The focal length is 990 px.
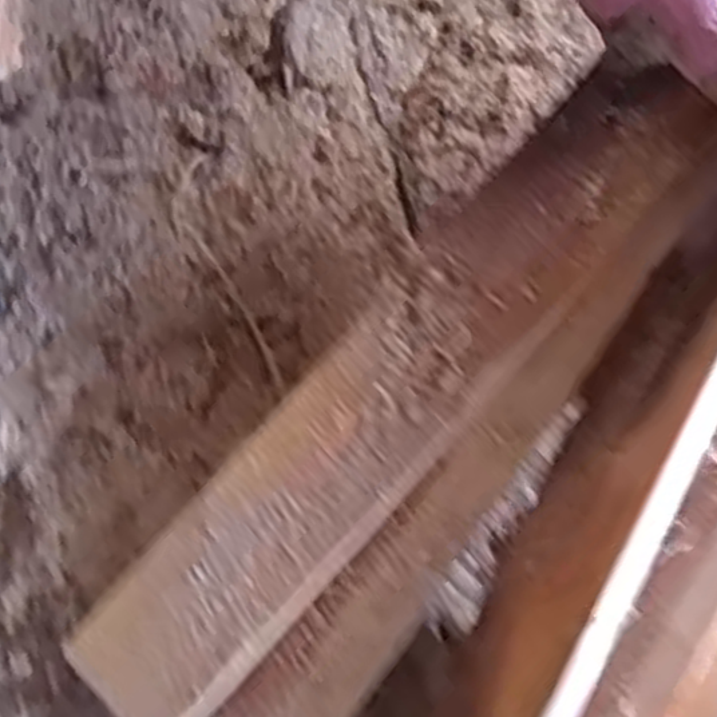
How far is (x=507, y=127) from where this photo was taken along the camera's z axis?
20.91 inches

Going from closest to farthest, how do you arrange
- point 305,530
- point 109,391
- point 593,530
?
1. point 593,530
2. point 305,530
3. point 109,391

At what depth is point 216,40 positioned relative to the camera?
543 millimetres

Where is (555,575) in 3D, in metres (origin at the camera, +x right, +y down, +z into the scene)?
(0.075, 0.082, 0.381)

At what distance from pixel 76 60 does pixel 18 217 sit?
0.311ft

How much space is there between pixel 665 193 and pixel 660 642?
181 millimetres

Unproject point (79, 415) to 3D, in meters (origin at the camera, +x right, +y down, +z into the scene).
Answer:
(-0.134, 0.027, 0.485)

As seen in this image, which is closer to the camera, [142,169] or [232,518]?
[232,518]

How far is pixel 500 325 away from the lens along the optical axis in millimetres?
414

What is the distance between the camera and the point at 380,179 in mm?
527

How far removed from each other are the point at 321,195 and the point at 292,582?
206 mm

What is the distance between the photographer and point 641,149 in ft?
1.342

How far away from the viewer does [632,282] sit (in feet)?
1.374

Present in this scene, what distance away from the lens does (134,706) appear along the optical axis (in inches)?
16.76

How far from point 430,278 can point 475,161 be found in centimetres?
12.8

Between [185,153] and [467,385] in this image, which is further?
[185,153]

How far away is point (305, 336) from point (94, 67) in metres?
0.193

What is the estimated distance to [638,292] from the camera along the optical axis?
0.420 metres

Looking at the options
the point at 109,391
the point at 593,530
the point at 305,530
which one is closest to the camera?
the point at 593,530

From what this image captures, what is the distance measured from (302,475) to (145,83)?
244mm

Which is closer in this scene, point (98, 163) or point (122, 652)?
point (122, 652)

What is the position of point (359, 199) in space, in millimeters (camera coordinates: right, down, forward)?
(0, -84, 524)

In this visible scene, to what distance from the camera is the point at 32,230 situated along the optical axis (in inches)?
20.56
